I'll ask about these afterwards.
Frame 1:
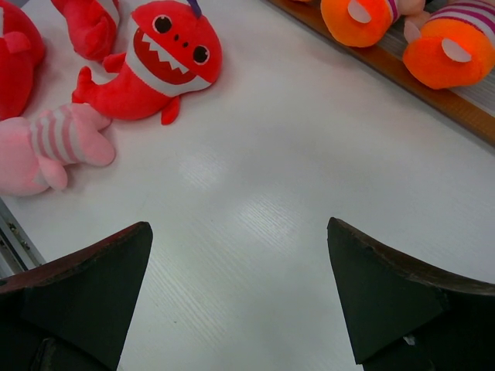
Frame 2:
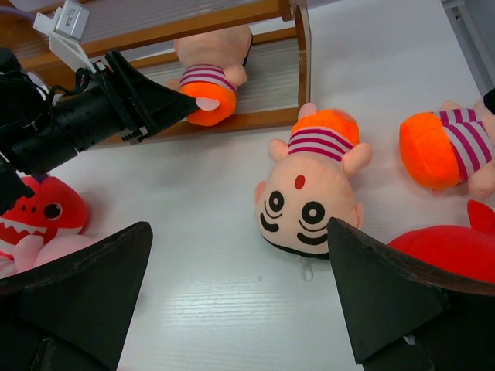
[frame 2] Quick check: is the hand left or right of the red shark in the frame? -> Right.
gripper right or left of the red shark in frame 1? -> Right.
